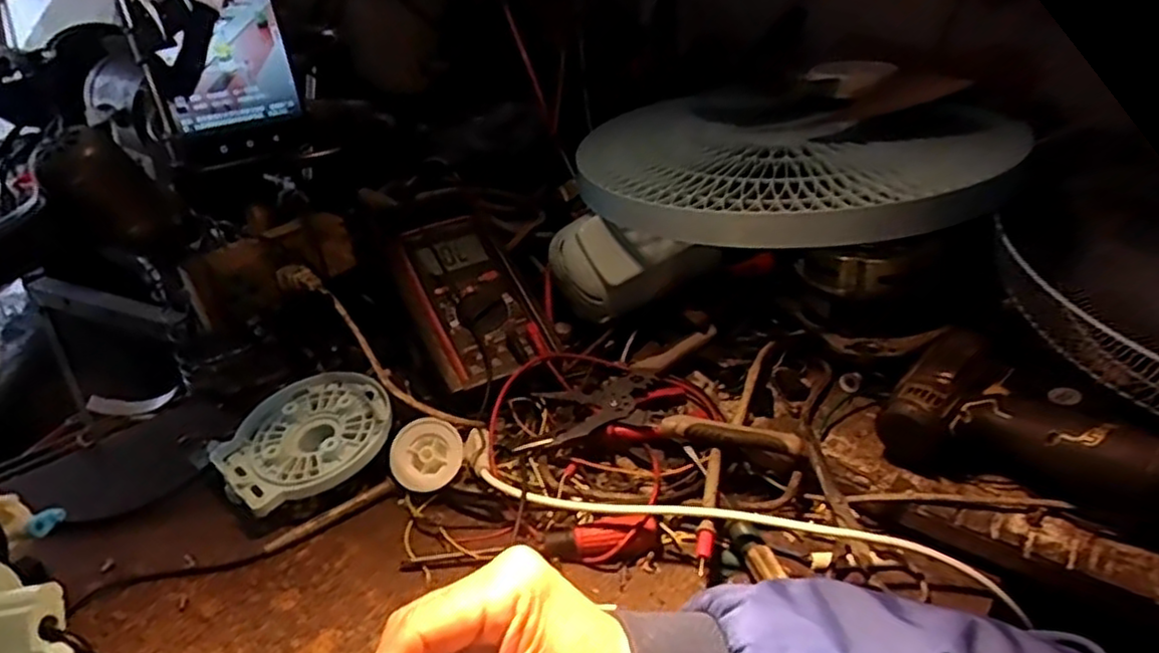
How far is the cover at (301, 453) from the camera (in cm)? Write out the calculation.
Opposite edges: (224, 481), (389, 398)
Actual size ≈ 14.0 cm
Apparent size = √((389 − 224)² + (481 − 398)²) = 185 px
Focal length ≈ 710 px
Depth = focal length × actual size / apparent size = 710 × 14.0 / 185 = 53.7 cm
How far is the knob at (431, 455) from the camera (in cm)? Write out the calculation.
Opposite edges: (426, 417), (426, 493)
Actual size ≈ 5.7 cm
Apparent size = 493 − 417 = 76 px
Depth = focal length × actual size / apparent size = 710 × 5.7 / 76 = 53.2 cm
